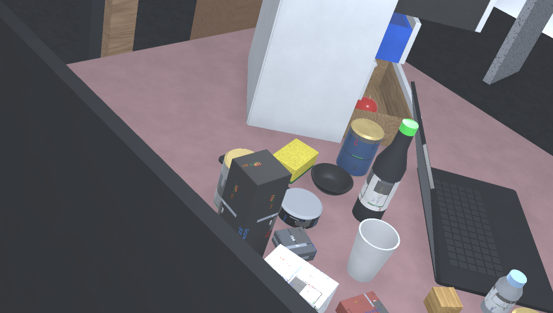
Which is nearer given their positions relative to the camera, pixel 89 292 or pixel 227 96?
pixel 89 292

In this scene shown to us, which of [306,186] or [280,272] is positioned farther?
[306,186]

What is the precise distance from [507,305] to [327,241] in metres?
0.331

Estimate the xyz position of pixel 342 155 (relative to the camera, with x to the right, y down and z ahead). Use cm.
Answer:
(14.2, -0.2, 124.6)

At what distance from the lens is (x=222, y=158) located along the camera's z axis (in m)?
1.176

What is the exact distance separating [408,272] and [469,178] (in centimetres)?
38.5

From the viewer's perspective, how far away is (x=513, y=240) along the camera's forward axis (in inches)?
47.48

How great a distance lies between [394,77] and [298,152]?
16.91 inches

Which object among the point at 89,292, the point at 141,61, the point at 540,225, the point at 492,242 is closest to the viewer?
the point at 89,292

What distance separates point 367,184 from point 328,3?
0.361 metres

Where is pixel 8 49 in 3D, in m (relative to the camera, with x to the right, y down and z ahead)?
(-0.353, -0.141, 0.761)

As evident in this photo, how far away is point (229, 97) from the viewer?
4.519 ft

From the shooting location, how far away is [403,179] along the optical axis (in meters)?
1.297

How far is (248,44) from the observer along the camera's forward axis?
5.290ft

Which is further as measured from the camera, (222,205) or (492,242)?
(492,242)

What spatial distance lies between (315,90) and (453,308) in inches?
21.01

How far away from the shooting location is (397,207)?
1213mm

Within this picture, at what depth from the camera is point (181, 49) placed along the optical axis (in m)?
1.495

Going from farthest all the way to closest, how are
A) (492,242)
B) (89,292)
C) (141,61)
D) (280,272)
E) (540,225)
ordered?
1. (141,61)
2. (540,225)
3. (492,242)
4. (280,272)
5. (89,292)

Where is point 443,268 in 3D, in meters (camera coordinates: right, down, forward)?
(0.314, 0.210, 1.084)

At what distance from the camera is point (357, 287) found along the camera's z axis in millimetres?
1008

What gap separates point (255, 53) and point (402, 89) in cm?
37.7

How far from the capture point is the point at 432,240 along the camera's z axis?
1028mm
